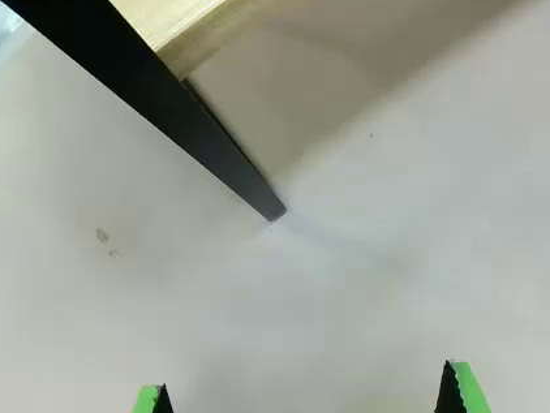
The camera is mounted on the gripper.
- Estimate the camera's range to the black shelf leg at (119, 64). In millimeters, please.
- That's 99 mm.
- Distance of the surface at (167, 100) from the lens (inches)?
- It's roughly 4.7 in from the lens.
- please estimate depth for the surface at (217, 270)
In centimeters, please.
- The depth is 22.5 cm.
